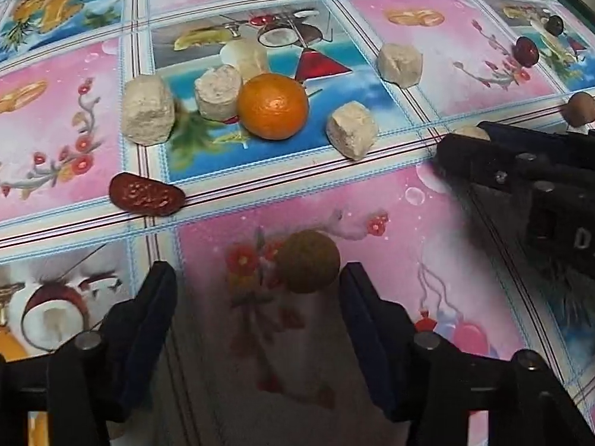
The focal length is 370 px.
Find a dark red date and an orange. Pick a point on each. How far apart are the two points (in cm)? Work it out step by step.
Dark red date: at (131, 192), depth ~ 14.0 cm
Orange: at (273, 103), depth ~ 15.1 cm
Offset in the image plane ~ 6.7 cm
Depth offset = 15.1 - 14.0 = 1.1 cm
Straight-line distance = sqrt(offset in the image plane**2 + depth offset**2) = sqrt(6.7**2 + 1.1**2) = 6.8 cm
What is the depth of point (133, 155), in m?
0.167
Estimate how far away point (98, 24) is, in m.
0.235
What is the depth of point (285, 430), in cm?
10.0
